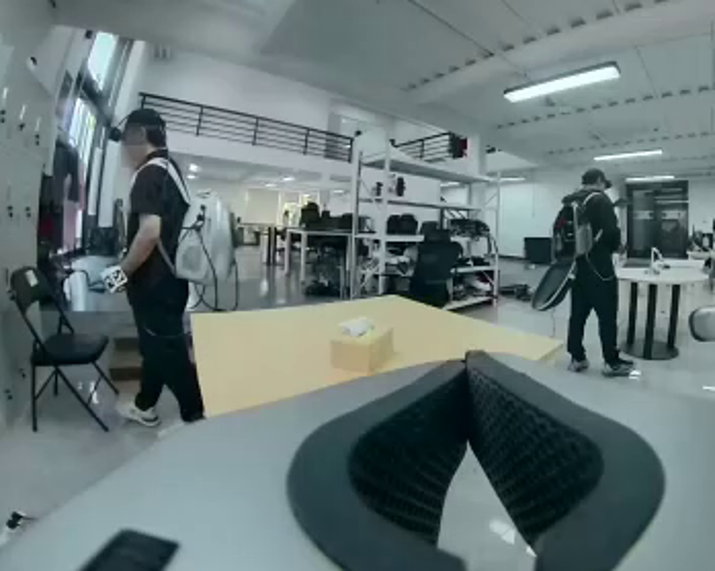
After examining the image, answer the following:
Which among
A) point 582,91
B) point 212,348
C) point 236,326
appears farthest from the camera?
point 582,91

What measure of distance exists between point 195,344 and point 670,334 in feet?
11.29

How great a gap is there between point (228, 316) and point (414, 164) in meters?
2.54

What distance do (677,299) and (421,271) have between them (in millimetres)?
2496

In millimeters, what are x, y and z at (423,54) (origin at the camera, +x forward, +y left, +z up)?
(2390, -503, 2194)

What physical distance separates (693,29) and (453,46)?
204.4 centimetres

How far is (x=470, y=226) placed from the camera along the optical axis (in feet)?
12.12

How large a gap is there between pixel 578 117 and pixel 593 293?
3.04 m

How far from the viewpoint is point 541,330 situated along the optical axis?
3.01 m

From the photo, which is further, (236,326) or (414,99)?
(414,99)

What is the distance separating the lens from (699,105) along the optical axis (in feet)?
5.91

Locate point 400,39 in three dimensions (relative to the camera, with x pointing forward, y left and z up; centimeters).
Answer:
(219.8, -24.9, 215.2)

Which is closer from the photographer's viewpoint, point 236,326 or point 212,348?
point 212,348

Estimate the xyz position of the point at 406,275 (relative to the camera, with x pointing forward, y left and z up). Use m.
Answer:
(3.176, -0.491, 0.097)

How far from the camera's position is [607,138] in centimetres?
361.8

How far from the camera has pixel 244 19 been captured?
214.0 centimetres

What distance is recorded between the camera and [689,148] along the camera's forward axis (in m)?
2.81

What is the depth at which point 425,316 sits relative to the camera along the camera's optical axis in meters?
1.36

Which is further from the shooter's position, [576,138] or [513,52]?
[576,138]

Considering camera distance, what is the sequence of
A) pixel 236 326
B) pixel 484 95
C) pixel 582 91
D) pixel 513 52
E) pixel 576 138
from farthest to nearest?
pixel 576 138 > pixel 484 95 > pixel 582 91 > pixel 513 52 > pixel 236 326

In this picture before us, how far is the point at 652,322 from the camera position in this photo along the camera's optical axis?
186.8 centimetres

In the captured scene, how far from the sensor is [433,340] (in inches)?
41.87

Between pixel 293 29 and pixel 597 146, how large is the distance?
519.2cm
